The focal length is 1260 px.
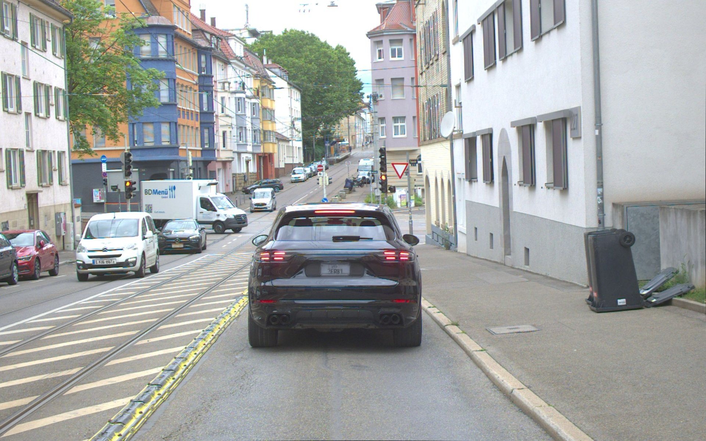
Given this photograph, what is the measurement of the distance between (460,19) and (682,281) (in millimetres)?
26004

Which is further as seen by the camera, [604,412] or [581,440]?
[604,412]

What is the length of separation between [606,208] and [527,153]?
716cm

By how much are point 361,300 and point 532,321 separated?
4185 millimetres

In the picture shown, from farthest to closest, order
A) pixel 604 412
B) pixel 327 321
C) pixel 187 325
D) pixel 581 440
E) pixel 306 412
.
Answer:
pixel 187 325
pixel 327 321
pixel 306 412
pixel 604 412
pixel 581 440

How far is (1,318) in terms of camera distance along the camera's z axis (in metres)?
21.2

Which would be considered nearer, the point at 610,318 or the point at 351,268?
the point at 351,268

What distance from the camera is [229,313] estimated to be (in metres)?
20.3

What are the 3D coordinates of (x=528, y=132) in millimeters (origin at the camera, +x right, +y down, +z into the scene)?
(3882, -1802, 27485)

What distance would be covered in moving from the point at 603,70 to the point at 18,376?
11426mm

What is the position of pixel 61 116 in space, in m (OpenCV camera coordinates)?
(-12.81, -4.37, 55.79)

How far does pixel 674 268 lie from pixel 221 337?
694cm

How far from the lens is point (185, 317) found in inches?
785

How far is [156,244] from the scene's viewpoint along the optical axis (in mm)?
33925

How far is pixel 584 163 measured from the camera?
21.4 m

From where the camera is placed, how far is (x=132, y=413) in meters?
9.95

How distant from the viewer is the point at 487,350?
1379cm

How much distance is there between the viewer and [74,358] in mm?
14488

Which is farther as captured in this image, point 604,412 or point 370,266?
point 370,266

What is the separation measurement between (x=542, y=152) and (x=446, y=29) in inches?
931

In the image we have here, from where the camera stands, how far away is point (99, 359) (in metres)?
14.3

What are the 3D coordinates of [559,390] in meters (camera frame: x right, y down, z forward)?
(1.75, 1.45, 10.56)

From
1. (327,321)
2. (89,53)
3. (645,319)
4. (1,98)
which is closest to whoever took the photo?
(327,321)
